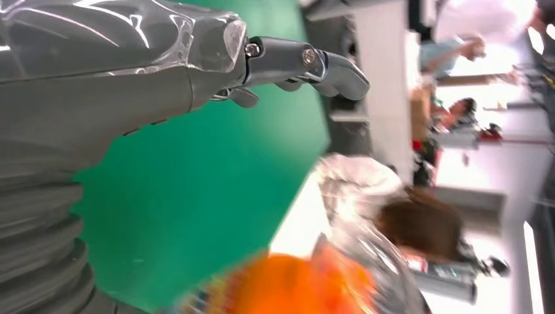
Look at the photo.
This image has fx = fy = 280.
<question>How far from the camera would you say the point at x=389, y=190 is? [millimetres]</question>
<answer>I'd say 1090 mm.</answer>
